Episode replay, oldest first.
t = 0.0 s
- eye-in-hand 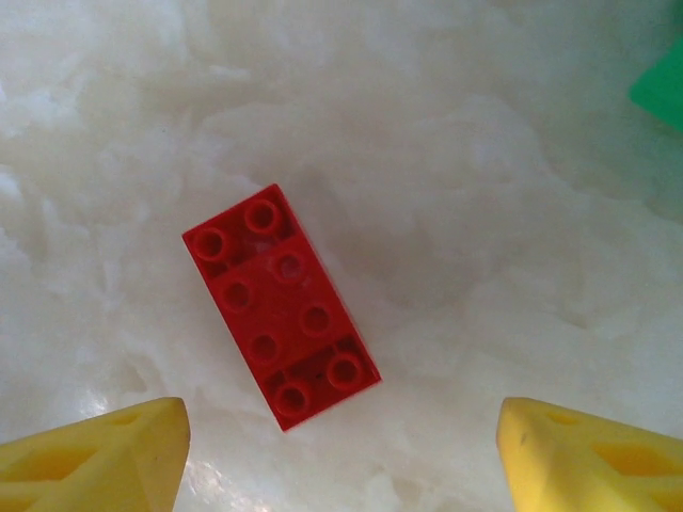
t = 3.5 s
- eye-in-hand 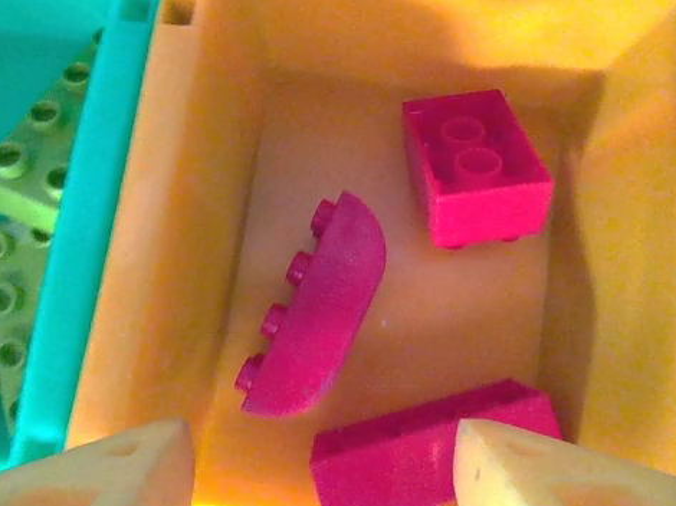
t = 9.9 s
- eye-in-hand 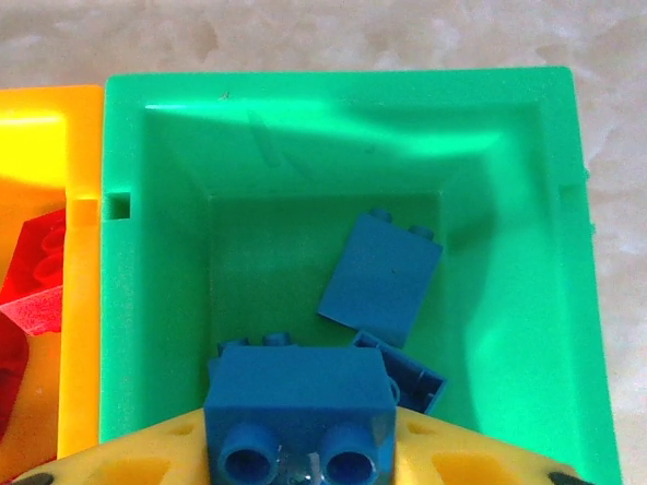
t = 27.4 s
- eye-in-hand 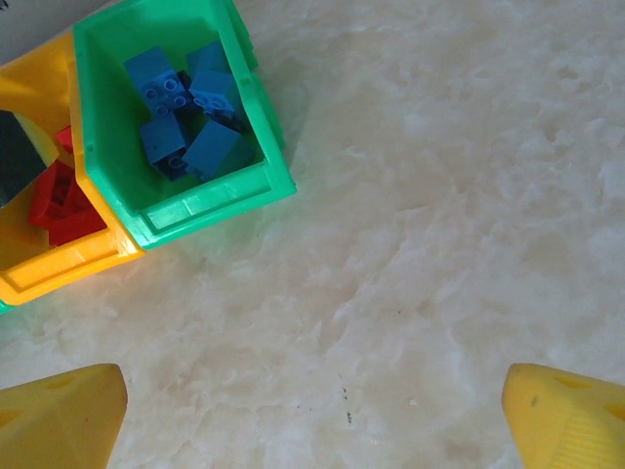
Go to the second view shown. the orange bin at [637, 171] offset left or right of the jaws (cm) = right 7.5
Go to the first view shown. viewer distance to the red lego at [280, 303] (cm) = 11.8
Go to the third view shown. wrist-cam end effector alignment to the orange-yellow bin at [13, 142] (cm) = left 8.2 and up 5.2
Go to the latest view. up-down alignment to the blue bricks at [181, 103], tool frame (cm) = up 3.7
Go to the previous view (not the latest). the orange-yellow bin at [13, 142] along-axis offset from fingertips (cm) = 5.7
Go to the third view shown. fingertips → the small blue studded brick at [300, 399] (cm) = 2.6
